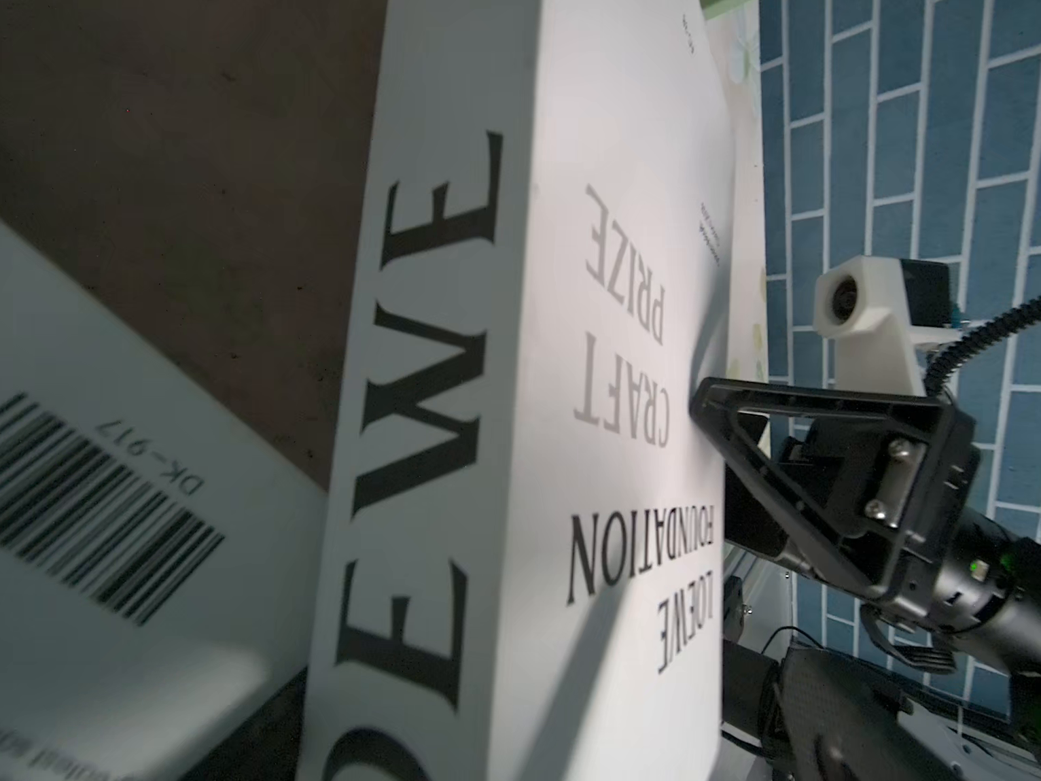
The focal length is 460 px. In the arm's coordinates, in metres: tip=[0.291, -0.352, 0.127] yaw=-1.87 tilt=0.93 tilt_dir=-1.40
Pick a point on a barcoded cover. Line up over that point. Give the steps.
Barcoded cover: pixel (67, 530)
Going straight down, the gripper lands at: (556, 677)
Error right in the image: about -0.063 m
Error up in the image: about 0.034 m
Image right, in the arm's axes = (cos(yaw), sin(yaw)) = (cos(-1.87), sin(-1.87)) = (-0.295, -0.956)
Image up, in the arm's axes = (-sin(yaw), cos(yaw)) = (0.956, -0.295)
Move = error right * image right + error up * image up = -0.063 * (-0.295, -0.956) + 0.034 * (0.956, -0.295) = (0.051, 0.050) m
New position = tip + move = (0.291, -0.352) + (0.051, 0.050) = (0.342, -0.302) m
Distance to move = sqrt(0.051^2 + 0.050^2) = 0.071 m
Lined up already (within 0.02 m)? 0.071 >= 0.02, so no
